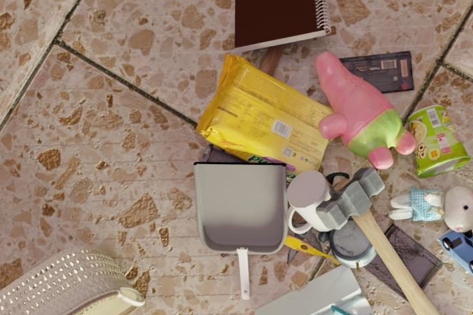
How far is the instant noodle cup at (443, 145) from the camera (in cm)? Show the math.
Opposite edges: (424, 107), (445, 172)
Physical size across the view ≈ 12.3 cm
Size in the image = √((445 - 424)² + (172 - 107)²) = 68 px
Focal length ≈ 610 px
Distance from the camera = focal length × physical size / size in the image = 610 × 12.3 / 68 = 110.3 cm
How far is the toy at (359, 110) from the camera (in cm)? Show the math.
Opposite edges: (314, 63), (415, 144)
Physical size across the view ≈ 22.5 cm
Size in the image = √((415 - 314)² + (144 - 63)²) = 129 px
Distance from the camera = focal length × physical size / size in the image = 610 × 22.5 / 129 = 106.4 cm
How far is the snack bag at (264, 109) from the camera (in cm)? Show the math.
Opposite edges: (213, 95), (326, 147)
Physical size across the view ≈ 22.0 cm
Size in the image = √((326 - 213)² + (147 - 95)²) = 124 px
Distance from the camera = focal length × physical size / size in the image = 610 × 22.0 / 124 = 108.2 cm
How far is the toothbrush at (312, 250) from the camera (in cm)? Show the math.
Opposite edges: (284, 240), (339, 262)
Physical size across the view ≈ 11.0 cm
Size in the image = √((339 - 284)² + (262 - 240)²) = 59 px
Distance from the camera = focal length × physical size / size in the image = 610 × 11.0 / 59 = 113.7 cm
